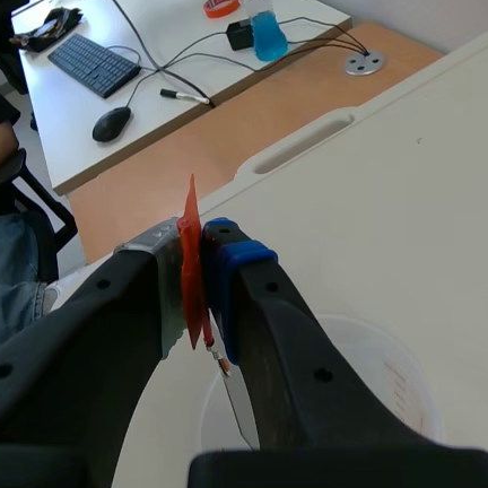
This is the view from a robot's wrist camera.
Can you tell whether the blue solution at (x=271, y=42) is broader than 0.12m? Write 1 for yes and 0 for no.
0
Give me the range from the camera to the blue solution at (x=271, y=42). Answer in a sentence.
The distance between the lens and the blue solution at (x=271, y=42) is 0.892m.
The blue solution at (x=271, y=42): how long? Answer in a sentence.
Taking its longest dimension, the blue solution at (x=271, y=42) measures about 0.095m.
